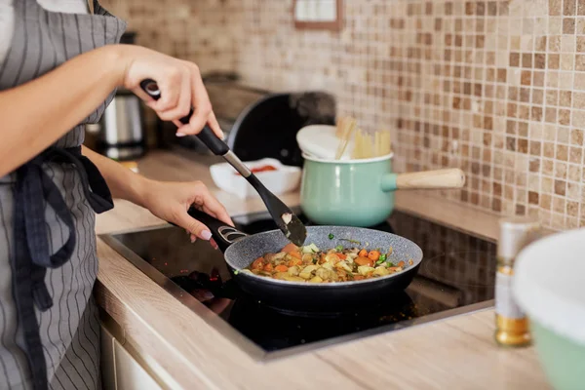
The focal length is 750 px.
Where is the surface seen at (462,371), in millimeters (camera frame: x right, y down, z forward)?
(185, 193, 812)

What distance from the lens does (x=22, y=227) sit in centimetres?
95

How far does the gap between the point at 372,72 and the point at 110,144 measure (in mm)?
794

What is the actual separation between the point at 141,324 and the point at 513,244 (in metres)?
0.49

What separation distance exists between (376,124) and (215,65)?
0.81 meters

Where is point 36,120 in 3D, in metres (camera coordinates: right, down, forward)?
(-0.30, -0.09, 0.88)

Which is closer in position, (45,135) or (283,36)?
(45,135)

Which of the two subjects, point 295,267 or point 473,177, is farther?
point 473,177

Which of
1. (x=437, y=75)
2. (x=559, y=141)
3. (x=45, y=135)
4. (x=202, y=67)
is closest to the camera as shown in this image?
(x=45, y=135)

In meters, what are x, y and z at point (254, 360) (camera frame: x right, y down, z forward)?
(-0.04, 0.19, 0.84)

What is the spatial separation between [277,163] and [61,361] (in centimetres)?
83

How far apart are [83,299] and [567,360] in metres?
0.69

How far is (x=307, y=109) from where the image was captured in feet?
6.33

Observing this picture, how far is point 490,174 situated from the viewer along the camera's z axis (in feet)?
4.91

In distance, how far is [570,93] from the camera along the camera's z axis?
4.20 feet

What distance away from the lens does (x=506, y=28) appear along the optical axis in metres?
1.40

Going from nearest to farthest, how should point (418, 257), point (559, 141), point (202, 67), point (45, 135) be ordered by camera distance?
point (45, 135) < point (418, 257) < point (559, 141) < point (202, 67)

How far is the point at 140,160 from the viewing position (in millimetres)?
2137

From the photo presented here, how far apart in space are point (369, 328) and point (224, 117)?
115cm

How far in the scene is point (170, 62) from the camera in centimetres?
92

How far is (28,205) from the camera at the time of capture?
37.1 inches

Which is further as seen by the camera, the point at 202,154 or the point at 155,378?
the point at 202,154

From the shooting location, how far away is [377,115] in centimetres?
182
